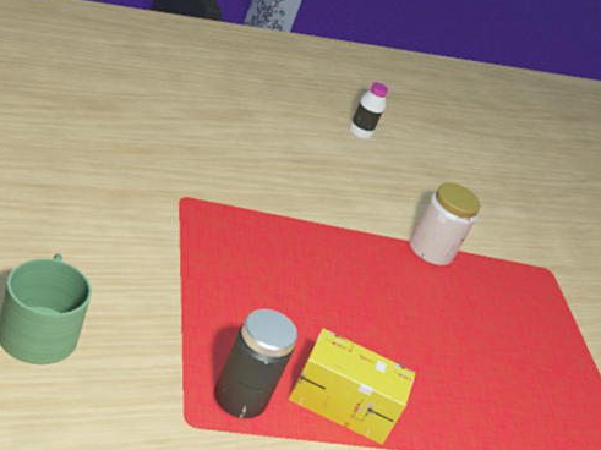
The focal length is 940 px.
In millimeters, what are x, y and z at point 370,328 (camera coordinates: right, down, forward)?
(97, 143, 1293)

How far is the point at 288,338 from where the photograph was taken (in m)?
1.041

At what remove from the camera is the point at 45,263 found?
108.0 cm

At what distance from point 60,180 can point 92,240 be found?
124 millimetres

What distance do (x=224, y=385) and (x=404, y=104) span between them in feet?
3.058

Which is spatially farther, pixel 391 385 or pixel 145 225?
pixel 145 225

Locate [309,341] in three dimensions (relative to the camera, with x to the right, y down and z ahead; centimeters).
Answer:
(1.2, 15.3, 123.2)

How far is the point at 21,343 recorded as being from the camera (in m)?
1.042

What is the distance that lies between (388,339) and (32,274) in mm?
482

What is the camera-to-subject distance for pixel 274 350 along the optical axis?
3.358ft

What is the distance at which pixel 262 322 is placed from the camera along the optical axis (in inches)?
41.21

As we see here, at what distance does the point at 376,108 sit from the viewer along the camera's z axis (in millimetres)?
1656

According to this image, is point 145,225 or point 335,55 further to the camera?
point 335,55

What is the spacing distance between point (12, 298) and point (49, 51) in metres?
0.660

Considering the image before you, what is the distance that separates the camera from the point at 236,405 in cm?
107.5

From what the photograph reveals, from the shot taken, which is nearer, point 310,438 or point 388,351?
point 310,438

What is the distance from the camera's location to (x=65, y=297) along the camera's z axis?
3.638ft
